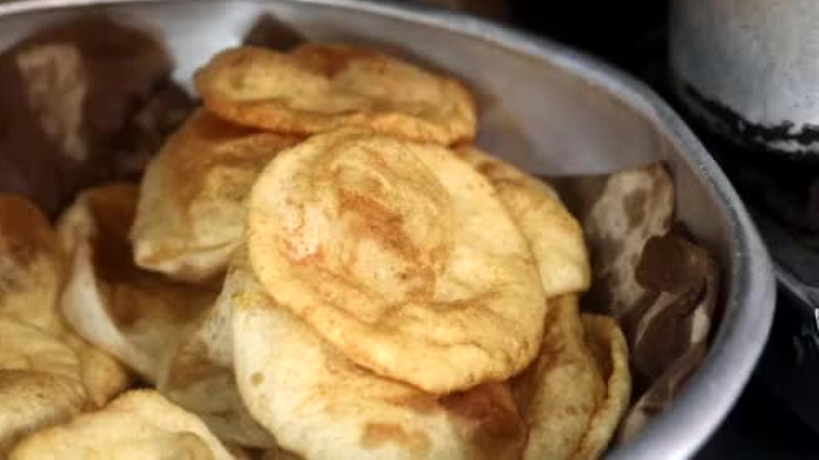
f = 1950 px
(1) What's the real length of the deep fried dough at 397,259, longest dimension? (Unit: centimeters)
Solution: 12.0 centimetres
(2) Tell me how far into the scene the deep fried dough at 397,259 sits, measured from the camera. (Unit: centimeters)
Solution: 71.6 centimetres
